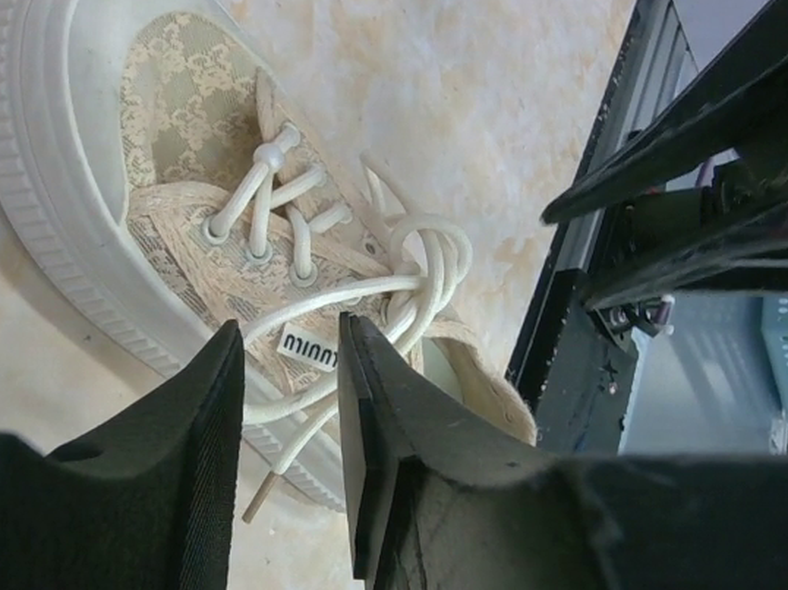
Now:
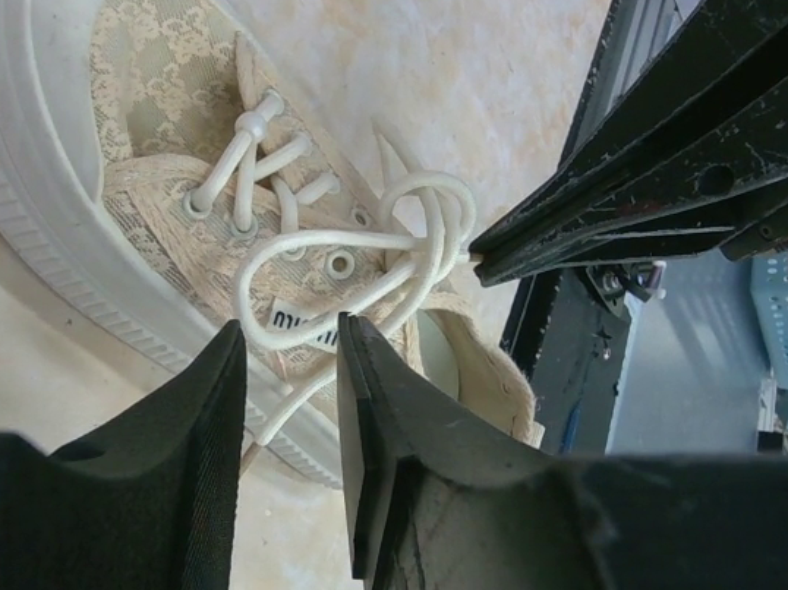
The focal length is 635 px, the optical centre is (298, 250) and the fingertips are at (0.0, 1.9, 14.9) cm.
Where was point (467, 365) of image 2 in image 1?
[471, 392]
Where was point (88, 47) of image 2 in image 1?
[120, 80]
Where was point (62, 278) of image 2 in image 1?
[84, 296]
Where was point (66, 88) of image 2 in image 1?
[98, 118]
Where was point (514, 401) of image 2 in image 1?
[515, 430]
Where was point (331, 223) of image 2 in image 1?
[342, 251]
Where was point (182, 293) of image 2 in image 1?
[198, 314]
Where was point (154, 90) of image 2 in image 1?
[178, 120]
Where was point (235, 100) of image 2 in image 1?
[253, 131]
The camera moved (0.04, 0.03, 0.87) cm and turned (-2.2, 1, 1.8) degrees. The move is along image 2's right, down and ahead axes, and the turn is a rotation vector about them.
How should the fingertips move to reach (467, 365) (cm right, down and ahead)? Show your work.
Match in image 1: (471, 392)
Lens distortion: small
Without the rotation = (471, 392) rotated by (2.2, -1, -1.8) degrees = (462, 361)
Parallax in x = 462 - 467 = -5 px, too small to triangulate
Depth ≈ 25.8 cm
Right of the camera = (x - centre x) · depth / focal length = (467 - 298) · 25.8 / 635 = 6.9 cm
Down from the camera = (y - centre y) · depth / focal length = (365 - 250) · 25.8 / 635 = 4.7 cm
Offset = (right, down, depth) - fingertips = (6.9, 4.7, 25.8) - (0.0, 1.9, 14.9) = (6.9, 2.8, 10.9) cm
Is that point where the fingertips would close? no
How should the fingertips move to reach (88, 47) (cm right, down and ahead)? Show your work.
Match in image 1: (120, 80)
Lens distortion: small
Without the rotation = (120, 80) rotated by (2.2, -1, -1.8) degrees = (100, 59)
Parallax in x = 100 - 88 = 12 px
Pixels from centre = 100 - 298 = -198 px
Depth = (focal length · move right - pixels from centre · move ahead) / parallax = (635 · 0.04 - (-198) · 0.87) / 12 = (25.4 - (-172.26)) / 12 = 197.66 / 12 = 16.5 cm
Right of the camera = (x - centre x) · depth / focal length = (88 - 298) · 16.5 / 635 = -5.5 cm
Down from the camera = (y - centre y) · depth / focal length = (47 - 250) · 16.5 / 635 = -5.3 cm
Offset = (right, down, depth) - fingertips = (-5.5, -5.3, 16.5) - (0.0, 1.9, 14.9) = (-5.5, -7.2, 1.6) cm
Is that point where the fingertips would close? no
